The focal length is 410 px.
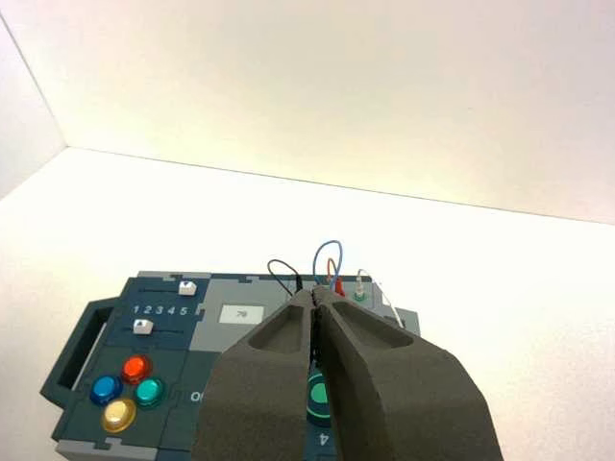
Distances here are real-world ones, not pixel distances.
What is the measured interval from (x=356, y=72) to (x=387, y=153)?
144mm

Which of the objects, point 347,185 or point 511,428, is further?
point 347,185

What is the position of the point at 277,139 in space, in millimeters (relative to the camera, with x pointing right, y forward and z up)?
(-55, 731, 163)

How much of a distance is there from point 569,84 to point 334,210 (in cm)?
37.2

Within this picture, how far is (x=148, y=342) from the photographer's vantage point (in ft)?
1.450

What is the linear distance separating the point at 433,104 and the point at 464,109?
43mm

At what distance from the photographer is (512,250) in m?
0.623

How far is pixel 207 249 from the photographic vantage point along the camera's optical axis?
664 millimetres

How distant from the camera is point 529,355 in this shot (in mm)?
501

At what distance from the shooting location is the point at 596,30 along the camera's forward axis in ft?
1.582

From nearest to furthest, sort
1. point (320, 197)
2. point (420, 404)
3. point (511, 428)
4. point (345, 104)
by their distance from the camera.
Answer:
point (420, 404), point (511, 428), point (345, 104), point (320, 197)

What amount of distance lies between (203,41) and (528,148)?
0.522 meters

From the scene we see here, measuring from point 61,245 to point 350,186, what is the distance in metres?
0.522

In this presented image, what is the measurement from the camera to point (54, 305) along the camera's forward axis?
1.960 ft

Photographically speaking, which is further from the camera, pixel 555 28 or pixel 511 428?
pixel 555 28

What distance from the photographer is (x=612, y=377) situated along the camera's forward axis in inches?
18.74

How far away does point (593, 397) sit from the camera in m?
0.462

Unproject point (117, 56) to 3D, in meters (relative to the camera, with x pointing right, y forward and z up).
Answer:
(-0.341, 0.715, 0.315)

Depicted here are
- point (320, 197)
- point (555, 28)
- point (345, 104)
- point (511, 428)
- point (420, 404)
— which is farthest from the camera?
point (320, 197)

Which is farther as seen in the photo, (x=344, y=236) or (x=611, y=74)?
(x=344, y=236)

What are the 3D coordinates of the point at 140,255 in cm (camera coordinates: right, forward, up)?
(-27.6, 66.4, -4.2)

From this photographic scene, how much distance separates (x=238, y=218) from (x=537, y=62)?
49.1 cm

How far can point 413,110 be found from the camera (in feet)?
2.020
